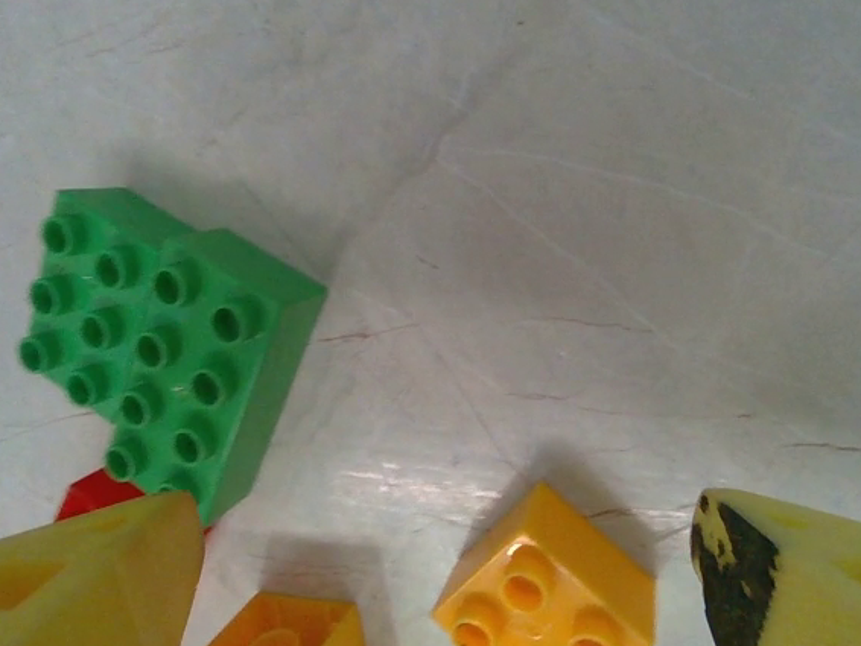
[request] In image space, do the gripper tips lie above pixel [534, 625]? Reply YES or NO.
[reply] YES.
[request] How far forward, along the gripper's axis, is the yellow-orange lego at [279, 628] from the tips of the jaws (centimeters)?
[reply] 2.9
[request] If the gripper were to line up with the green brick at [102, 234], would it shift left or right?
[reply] left
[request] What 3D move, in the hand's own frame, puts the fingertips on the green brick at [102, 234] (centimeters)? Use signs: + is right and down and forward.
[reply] [-7.6, -2.6, 5.8]
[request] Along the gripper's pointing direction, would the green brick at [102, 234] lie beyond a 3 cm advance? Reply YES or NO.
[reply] YES.
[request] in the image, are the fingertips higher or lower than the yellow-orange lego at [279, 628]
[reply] Higher.
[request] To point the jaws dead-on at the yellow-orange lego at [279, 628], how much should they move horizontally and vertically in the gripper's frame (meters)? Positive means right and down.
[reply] [-0.041, 0.068]
